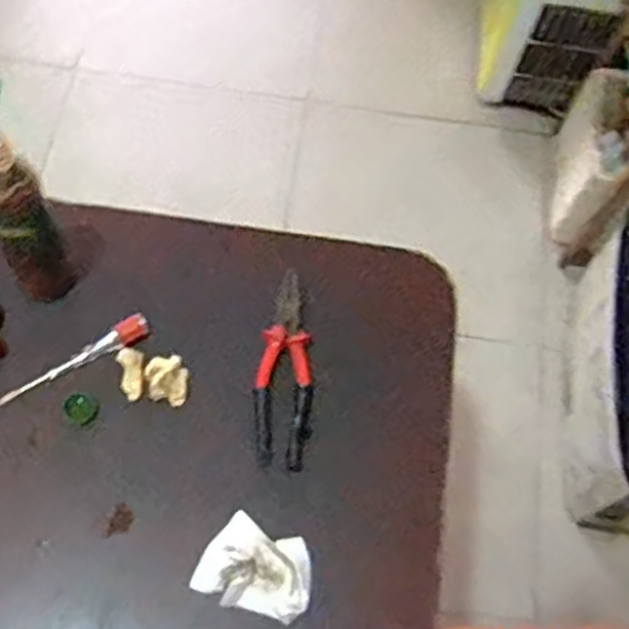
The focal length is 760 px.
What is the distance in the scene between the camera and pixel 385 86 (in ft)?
6.434

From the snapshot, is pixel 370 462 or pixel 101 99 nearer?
pixel 370 462

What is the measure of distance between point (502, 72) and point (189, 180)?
0.751 meters

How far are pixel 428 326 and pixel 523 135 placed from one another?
120.5cm

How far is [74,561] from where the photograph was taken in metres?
0.667

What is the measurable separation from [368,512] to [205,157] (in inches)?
49.52

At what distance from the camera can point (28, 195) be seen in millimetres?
661

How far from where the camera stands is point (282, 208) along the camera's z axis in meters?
1.849

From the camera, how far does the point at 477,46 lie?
1869 mm

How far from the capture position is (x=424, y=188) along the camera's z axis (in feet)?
6.268

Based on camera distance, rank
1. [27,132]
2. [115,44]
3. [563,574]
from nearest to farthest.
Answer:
[563,574] < [27,132] < [115,44]

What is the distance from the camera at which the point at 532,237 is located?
1.915 metres

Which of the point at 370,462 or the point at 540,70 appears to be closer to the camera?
the point at 370,462

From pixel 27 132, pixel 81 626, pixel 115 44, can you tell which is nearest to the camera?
pixel 81 626

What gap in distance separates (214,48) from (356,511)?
5.148 feet

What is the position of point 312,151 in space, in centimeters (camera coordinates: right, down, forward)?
(-1.0, -37.5, 182.7)

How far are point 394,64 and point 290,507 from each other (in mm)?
1459

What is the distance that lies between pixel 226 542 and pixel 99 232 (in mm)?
370

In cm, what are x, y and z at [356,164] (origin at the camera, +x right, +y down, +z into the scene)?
(9.5, -35.1, 187.3)

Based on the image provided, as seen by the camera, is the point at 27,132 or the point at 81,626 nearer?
the point at 81,626

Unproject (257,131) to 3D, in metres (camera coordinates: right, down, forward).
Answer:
(-0.138, -0.418, 1.809)

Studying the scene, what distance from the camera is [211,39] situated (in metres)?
1.994

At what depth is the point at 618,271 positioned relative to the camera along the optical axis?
148.0cm
